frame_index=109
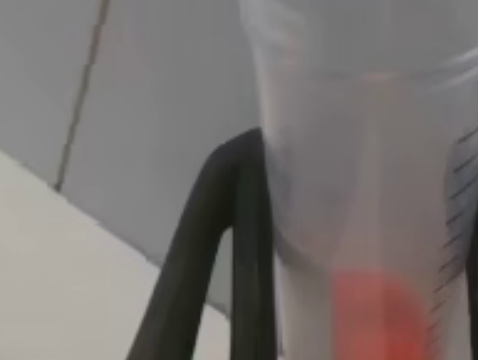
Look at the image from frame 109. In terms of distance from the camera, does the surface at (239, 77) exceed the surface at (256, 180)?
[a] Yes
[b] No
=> a
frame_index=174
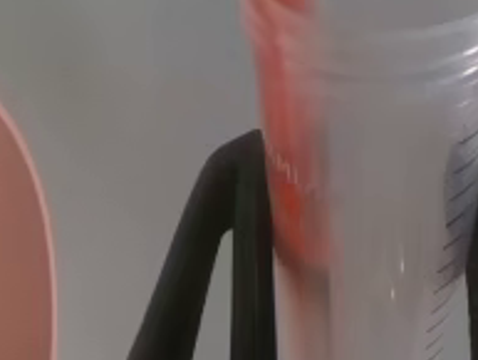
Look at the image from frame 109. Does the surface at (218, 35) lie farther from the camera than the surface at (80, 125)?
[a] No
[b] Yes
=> a
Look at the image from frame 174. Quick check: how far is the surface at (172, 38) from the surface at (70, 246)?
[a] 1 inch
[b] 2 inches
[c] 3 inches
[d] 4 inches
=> d
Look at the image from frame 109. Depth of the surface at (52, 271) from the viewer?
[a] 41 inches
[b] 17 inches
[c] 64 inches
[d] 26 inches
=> b
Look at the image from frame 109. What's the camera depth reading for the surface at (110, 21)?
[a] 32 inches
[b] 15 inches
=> b
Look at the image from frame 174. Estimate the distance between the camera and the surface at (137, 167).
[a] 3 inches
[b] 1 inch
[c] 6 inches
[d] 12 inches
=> d
